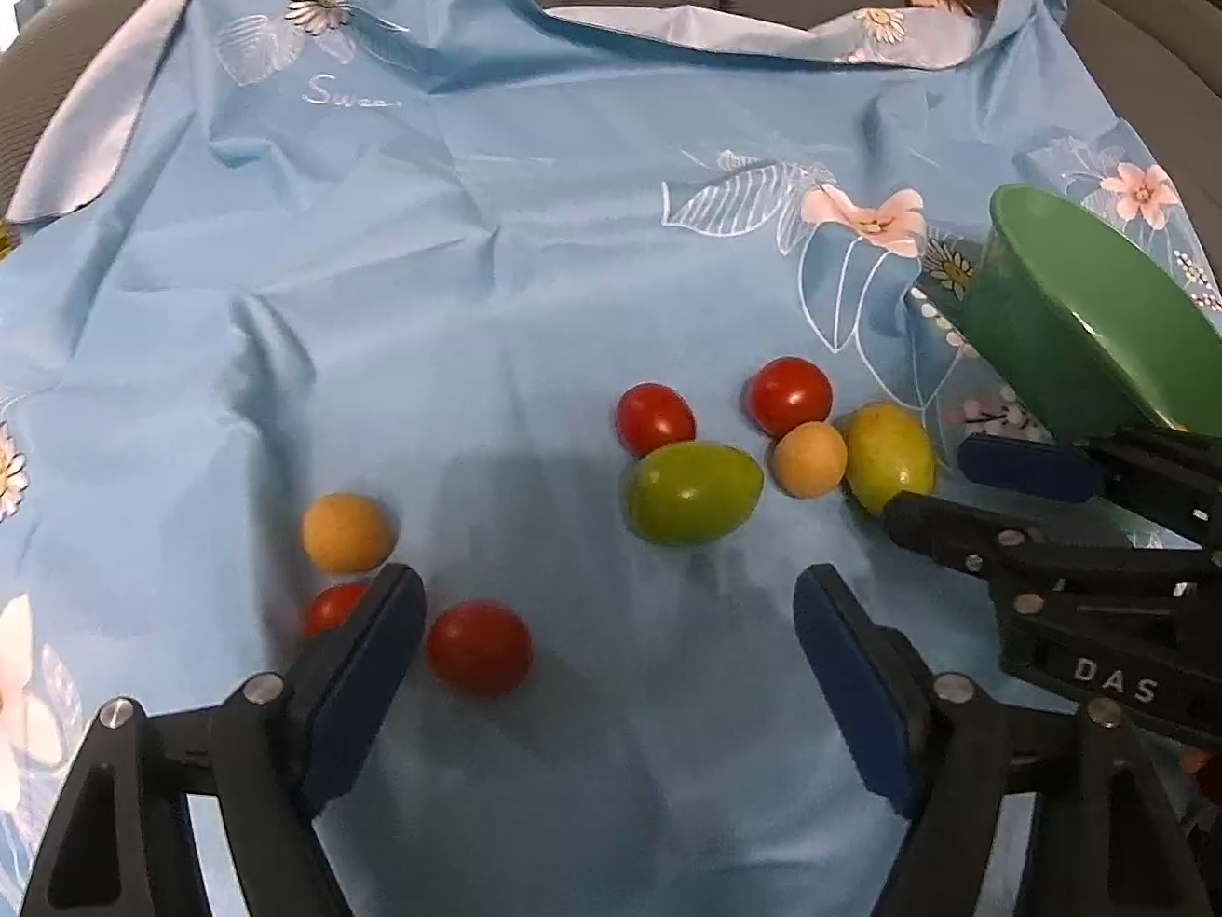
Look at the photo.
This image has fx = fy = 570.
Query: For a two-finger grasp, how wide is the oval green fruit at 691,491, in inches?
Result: 1.6 in.
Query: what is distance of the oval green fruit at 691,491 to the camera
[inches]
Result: 6.5 in.
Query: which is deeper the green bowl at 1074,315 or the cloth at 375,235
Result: The cloth.
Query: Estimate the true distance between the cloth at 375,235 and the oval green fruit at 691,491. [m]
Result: 0.173 m.
